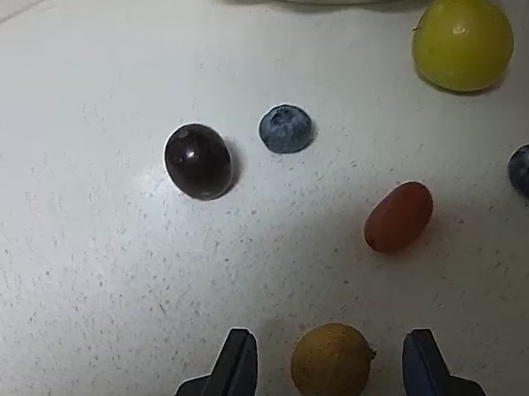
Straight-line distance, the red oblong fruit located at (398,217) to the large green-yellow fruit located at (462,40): 89 mm.
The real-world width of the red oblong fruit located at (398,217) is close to 18 mm.
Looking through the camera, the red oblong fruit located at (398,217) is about 150 mm away.
